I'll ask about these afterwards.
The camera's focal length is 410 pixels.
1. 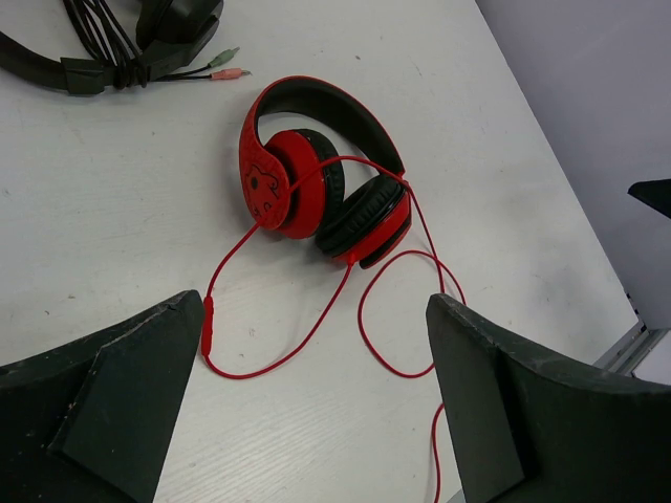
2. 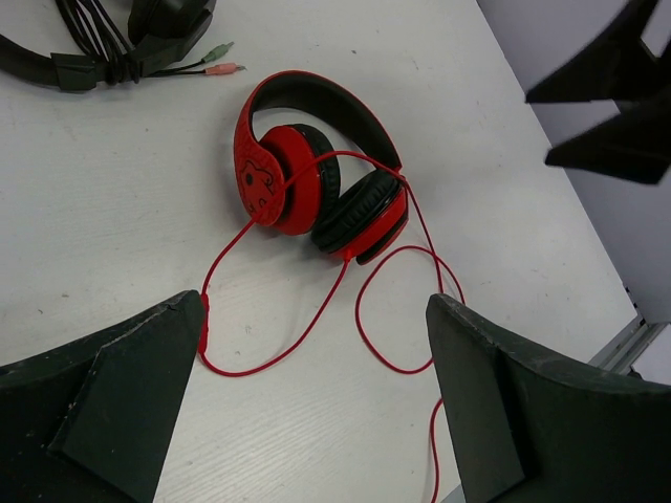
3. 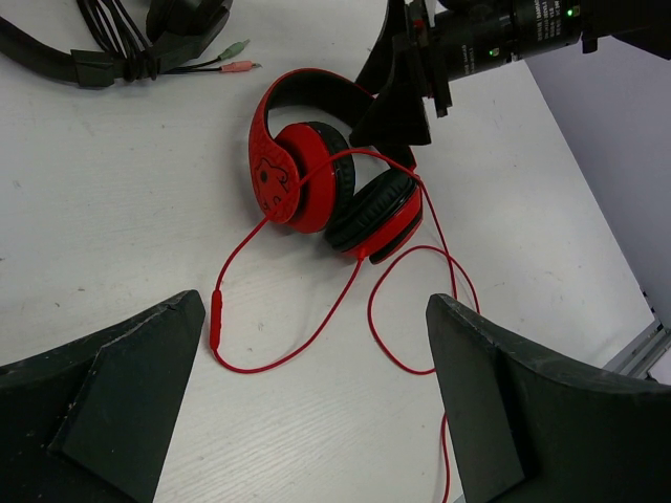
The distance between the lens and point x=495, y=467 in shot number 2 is nine centimetres.
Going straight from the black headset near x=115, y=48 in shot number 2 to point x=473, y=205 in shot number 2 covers forty-three centimetres.
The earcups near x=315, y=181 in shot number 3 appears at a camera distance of thirty centimetres.
